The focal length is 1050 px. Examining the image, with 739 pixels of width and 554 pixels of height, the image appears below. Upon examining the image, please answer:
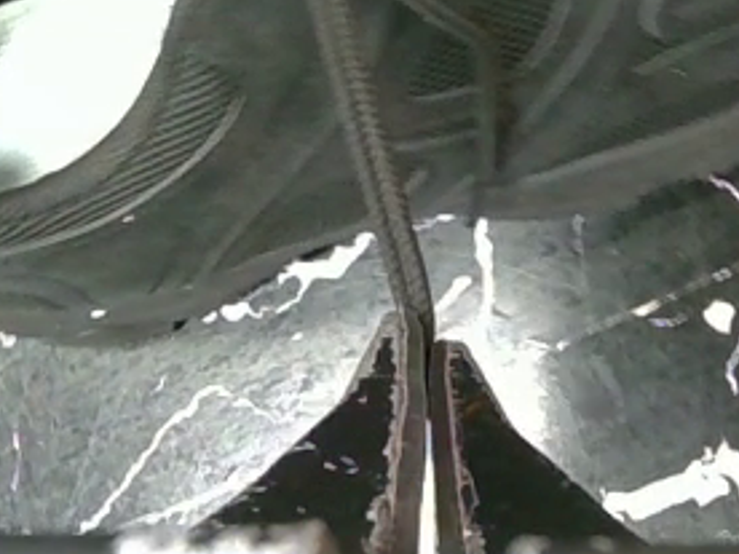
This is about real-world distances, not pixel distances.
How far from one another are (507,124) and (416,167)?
0.063ft

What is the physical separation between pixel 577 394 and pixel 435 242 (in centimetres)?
5.2

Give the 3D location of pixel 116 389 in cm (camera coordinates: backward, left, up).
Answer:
(-28.9, 6.8, -3.0)

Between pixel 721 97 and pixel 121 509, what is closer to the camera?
pixel 721 97

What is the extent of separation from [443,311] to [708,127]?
3.22 inches

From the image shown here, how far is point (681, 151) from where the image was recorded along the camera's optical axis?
0.729 ft

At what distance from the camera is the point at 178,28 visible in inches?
6.83

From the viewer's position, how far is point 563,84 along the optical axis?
19.3cm

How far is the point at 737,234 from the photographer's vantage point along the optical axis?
0.805 ft

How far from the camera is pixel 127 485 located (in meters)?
0.288

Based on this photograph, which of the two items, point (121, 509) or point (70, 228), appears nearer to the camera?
point (70, 228)

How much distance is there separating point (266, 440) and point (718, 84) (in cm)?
14.5

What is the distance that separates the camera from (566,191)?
22.1cm

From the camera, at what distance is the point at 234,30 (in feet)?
0.557

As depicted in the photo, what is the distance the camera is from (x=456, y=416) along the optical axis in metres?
0.110

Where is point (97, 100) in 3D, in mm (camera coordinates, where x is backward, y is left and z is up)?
(-217, 55, 36)

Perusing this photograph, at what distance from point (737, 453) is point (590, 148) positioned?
0.285 feet

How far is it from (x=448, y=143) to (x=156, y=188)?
0.054 metres

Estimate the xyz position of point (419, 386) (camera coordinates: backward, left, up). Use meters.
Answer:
(-0.123, -0.006, -0.013)

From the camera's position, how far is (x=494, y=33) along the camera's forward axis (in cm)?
17.9
